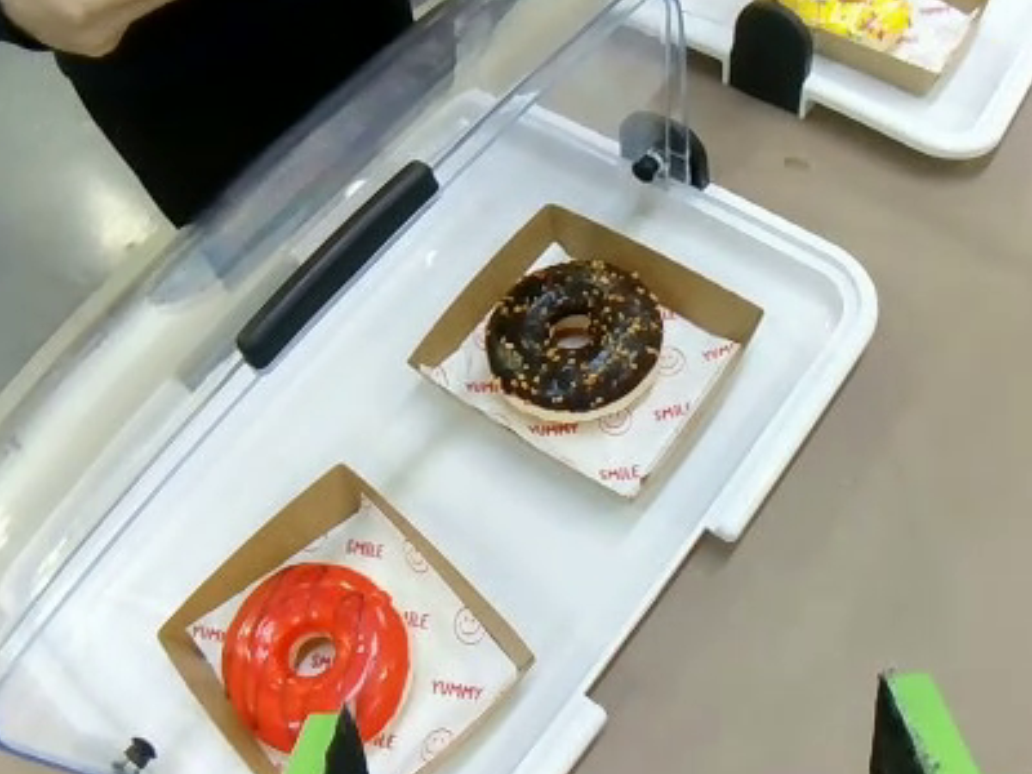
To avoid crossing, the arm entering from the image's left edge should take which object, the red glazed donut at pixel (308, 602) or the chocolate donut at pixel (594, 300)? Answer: the red glazed donut
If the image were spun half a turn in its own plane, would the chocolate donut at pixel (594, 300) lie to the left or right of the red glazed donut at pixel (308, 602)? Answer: left
